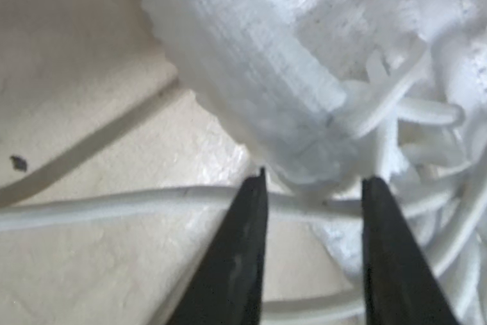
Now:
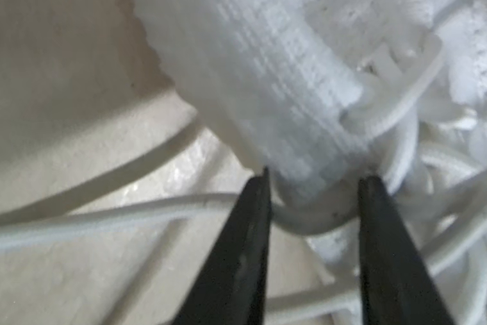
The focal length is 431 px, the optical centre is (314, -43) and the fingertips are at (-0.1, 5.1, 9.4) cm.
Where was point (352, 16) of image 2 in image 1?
[345, 26]
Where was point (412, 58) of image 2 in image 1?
[400, 63]
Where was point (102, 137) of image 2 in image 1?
[138, 140]
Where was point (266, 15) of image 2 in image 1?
[251, 34]
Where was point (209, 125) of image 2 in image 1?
[224, 127]
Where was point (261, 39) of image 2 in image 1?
[249, 55]
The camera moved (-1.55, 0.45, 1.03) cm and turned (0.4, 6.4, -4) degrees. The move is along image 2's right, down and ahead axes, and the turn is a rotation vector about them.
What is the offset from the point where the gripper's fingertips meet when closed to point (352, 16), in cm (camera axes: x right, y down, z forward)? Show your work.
Match in image 1: (345, 26)
Lens distortion: small
Without the rotation = (345, 26) rotated by (-0.4, -6.4, 4) degrees = (292, 29)
Disparity in x = 292 - 352 = -60 px
Pixels from centre = 292 - 314 = -22 px
Depth = (focal length * move right - pixels from centre * move ahead) / disparity = (431 * (-1.55) - (-22) * 1.03) / (-60) = (-668.05 - (-22.66)) / (-60) = -645.39 / (-60) = 10.8 cm
Right of the camera = (x - centre x) * depth / focal length = (352 - 314) * 10.8 / 431 = 1.0 cm
Down from the camera = (y - centre y) * depth / focal length = (16 - (-43)) * 10.8 / 431 = 1.5 cm
Offset = (right, down, depth) - fingertips = (1.0, 1.5, 10.8) - (-0.1, 5.1, 9.4) = (1.1, -3.6, 1.4) cm
Is that point where the fingertips would close? no
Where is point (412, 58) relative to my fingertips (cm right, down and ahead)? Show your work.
Match in image 1: (400, 63)
Lens distortion: small
Without the rotation = (400, 63) rotated by (-0.4, -6.4, 4) degrees = (343, 69)
Disparity in x = 343 - 412 = -69 px
Pixels from centre = 343 - 314 = 29 px
Depth = (focal length * move right - pixels from centre * move ahead) / disparity = (431 * (-1.55) - 29 * 1.03) / (-69) = (-668.05 - 29.87) / (-69) = -697.92 / (-69) = 10.1 cm
Right of the camera: about 2.3 cm
Down from the camera: about 2.2 cm
Offset = (right, down, depth) - fingertips = (2.3, 2.2, 10.1) - (-0.1, 5.1, 9.4) = (2.4, -2.9, 0.7) cm
Is that point where the fingertips would close? no
